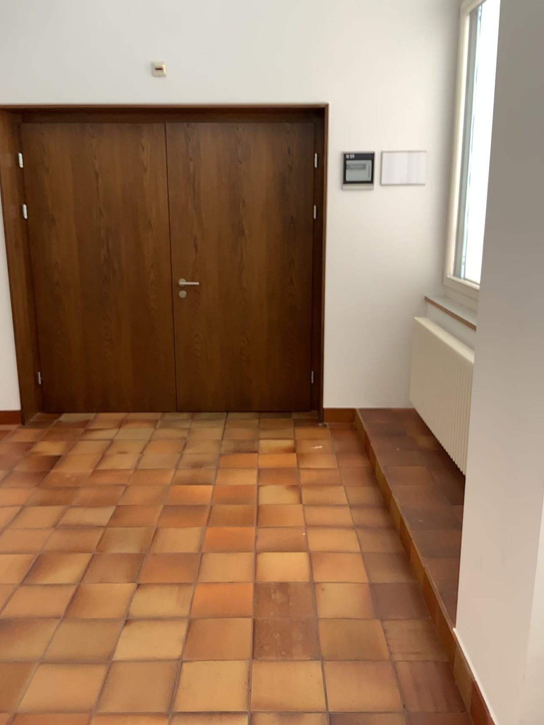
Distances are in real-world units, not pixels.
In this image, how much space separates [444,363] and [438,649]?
1.88 meters

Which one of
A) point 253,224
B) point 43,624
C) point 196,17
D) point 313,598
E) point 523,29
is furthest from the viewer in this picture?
point 253,224

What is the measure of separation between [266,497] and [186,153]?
8.27 ft

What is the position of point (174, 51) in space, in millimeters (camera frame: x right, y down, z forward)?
(-635, -2013, 4428)

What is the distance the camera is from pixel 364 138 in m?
4.55

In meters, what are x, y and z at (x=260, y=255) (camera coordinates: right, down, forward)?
(-0.09, -0.78, 4.97)

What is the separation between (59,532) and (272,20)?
338 cm

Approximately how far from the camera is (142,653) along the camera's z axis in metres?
2.45

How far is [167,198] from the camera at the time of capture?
16.1 feet

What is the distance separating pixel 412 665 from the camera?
2.39m

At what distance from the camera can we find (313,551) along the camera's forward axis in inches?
126

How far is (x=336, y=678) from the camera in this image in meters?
2.33

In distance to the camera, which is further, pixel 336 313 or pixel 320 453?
pixel 336 313

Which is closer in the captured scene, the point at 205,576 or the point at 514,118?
the point at 514,118

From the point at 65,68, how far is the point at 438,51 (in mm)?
2429

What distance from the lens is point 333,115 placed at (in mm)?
4515

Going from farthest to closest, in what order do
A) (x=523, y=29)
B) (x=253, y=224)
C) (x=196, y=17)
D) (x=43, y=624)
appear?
(x=253, y=224) → (x=196, y=17) → (x=43, y=624) → (x=523, y=29)

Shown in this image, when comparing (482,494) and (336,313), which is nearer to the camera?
(482,494)

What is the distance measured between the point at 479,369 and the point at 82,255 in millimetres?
3726

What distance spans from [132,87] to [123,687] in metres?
3.66

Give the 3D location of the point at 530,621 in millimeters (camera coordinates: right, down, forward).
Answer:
(655, 656, 1732)

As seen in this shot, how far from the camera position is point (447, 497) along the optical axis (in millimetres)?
3519

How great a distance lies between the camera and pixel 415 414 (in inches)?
185
